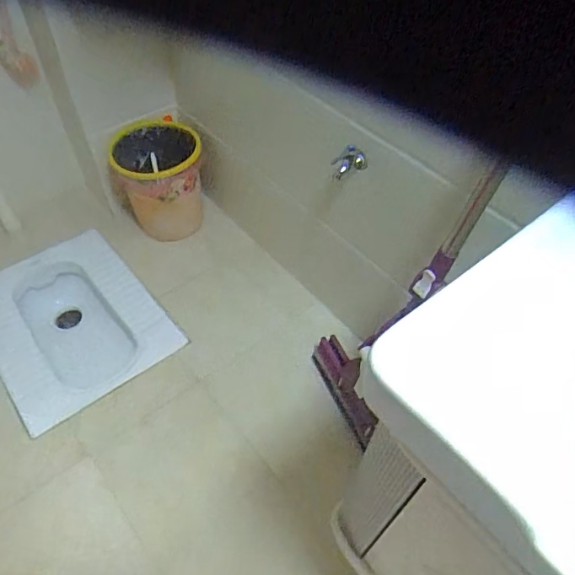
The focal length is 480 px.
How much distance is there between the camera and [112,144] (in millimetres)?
1401

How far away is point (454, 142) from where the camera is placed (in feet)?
2.754

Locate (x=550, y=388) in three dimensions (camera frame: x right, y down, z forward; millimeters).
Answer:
(228, 87, 419)

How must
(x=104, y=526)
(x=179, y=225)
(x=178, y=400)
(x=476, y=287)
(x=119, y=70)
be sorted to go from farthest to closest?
(x=179, y=225)
(x=119, y=70)
(x=178, y=400)
(x=104, y=526)
(x=476, y=287)

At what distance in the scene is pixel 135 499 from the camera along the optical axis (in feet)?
3.419

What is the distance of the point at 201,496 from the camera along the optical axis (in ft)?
3.474

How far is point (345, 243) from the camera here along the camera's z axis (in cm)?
120.1

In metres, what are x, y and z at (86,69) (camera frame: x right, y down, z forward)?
(-0.534, -0.578, 1.283)

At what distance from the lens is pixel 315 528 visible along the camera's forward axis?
1.007m

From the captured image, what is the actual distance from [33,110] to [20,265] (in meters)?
0.441

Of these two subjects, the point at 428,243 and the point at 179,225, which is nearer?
the point at 428,243

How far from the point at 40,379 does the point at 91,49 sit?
0.848 m

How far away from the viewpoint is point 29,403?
1146 mm

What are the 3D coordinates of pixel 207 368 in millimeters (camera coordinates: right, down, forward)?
(-204, 206, 1237)

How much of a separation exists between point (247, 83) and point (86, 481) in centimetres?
94.8

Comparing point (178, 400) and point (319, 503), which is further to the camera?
point (178, 400)

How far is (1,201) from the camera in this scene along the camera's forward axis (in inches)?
55.11

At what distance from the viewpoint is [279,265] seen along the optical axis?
139.7cm

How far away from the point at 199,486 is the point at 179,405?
19.5cm

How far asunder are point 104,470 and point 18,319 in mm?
543

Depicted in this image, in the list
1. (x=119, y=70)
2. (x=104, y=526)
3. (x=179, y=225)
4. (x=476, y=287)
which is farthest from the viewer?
(x=179, y=225)

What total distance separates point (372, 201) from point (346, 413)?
0.470 m

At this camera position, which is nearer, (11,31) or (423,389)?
(423,389)
